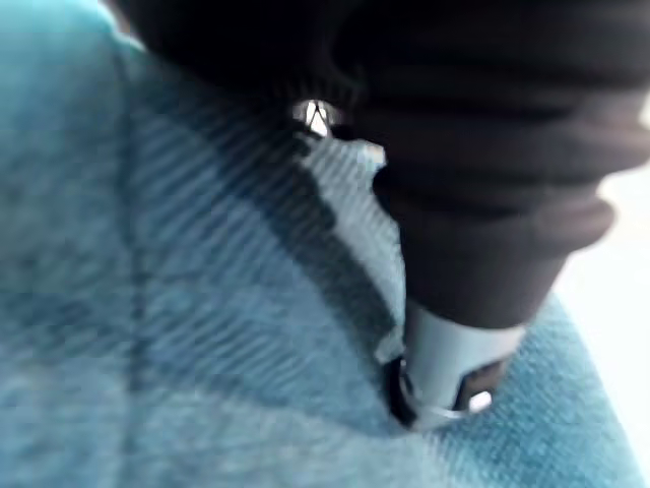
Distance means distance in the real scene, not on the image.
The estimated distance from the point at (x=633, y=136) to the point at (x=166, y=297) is 149 millimetres.
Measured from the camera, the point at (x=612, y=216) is 78 millimetres away.
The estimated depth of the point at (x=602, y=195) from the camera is 79 millimetres.
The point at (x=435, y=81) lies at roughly 62 millimetres from the camera.
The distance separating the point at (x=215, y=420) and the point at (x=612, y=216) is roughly 141 millimetres.
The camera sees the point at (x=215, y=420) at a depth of 115 millimetres.
